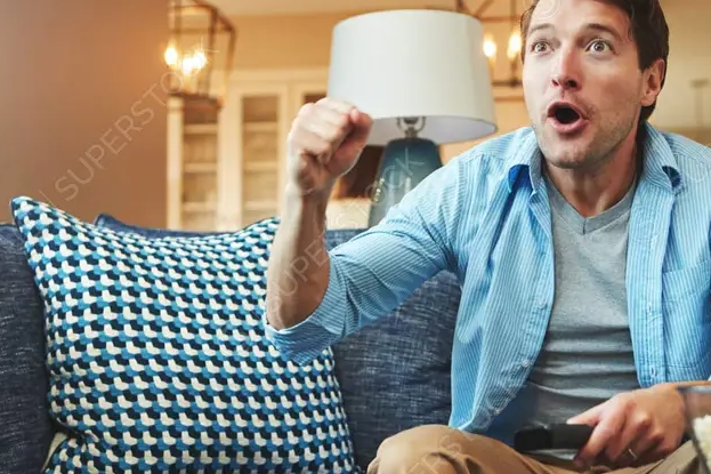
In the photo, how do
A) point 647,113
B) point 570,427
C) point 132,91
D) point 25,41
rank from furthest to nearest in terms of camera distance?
point 132,91, point 25,41, point 647,113, point 570,427

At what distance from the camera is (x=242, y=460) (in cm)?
163

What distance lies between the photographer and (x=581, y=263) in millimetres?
1696

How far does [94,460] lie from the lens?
1.55m

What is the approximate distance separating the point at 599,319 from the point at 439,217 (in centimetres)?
28

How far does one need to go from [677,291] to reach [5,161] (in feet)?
5.82

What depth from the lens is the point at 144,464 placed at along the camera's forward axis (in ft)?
5.13

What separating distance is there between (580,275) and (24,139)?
67.4 inches

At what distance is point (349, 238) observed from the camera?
7.01ft

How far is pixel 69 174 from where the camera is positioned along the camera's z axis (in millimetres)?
3176

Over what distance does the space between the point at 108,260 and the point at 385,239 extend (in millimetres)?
397

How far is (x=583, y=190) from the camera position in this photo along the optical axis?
174 centimetres

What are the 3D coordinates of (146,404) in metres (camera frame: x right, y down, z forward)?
(-0.28, 0.23, 1.58)

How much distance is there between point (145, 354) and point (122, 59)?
6.85 ft

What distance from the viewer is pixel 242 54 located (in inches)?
286

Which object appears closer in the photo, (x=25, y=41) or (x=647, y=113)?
(x=647, y=113)

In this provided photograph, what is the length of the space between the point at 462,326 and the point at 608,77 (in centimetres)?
43

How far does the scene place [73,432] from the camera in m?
1.59

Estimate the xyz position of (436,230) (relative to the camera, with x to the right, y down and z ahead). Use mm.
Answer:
(120, -10, 1708)

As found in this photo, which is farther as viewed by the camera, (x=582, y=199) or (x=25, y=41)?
(x=25, y=41)

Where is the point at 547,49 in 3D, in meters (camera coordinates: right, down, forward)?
(0.29, -0.28, 1.71)

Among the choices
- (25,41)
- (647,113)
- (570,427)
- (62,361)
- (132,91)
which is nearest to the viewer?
(570,427)
